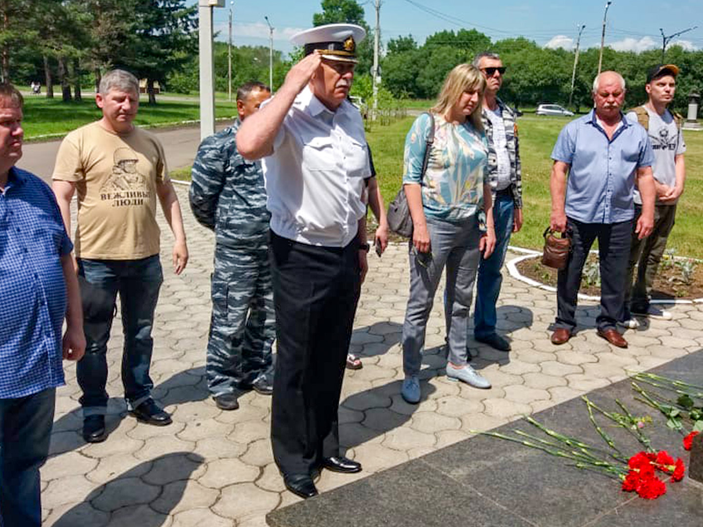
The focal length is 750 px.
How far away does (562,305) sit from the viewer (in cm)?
547

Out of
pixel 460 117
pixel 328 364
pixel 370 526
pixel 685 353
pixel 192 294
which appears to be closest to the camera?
pixel 370 526

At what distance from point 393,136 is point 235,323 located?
22.6 meters

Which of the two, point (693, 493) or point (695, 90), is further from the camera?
point (695, 90)

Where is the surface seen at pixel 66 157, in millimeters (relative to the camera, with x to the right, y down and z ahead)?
(-1345, -501, 3595)

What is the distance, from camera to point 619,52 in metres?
76.6

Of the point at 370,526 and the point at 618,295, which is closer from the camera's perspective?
the point at 370,526

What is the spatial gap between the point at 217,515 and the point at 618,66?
73.7m

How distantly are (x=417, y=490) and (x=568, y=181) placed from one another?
2.91 meters

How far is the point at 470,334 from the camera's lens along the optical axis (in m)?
5.62

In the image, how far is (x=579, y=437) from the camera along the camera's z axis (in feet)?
11.8

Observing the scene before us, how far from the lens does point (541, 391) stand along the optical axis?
4.55 metres

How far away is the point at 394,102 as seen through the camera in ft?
116

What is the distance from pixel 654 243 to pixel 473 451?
10.6 feet

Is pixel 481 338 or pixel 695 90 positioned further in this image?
pixel 695 90

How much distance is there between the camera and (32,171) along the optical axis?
14.7 meters

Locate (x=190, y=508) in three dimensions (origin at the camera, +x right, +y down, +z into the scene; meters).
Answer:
(-0.69, 1.05, 3.22)

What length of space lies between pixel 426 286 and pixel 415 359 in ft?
1.48

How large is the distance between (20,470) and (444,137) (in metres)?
2.67

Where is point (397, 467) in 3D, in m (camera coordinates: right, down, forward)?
(0.21, 0.92, 3.36)

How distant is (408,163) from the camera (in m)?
4.18

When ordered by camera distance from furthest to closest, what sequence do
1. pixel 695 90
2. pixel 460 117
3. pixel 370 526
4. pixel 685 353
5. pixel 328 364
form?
pixel 695 90, pixel 685 353, pixel 460 117, pixel 328 364, pixel 370 526

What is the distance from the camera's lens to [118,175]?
145 inches
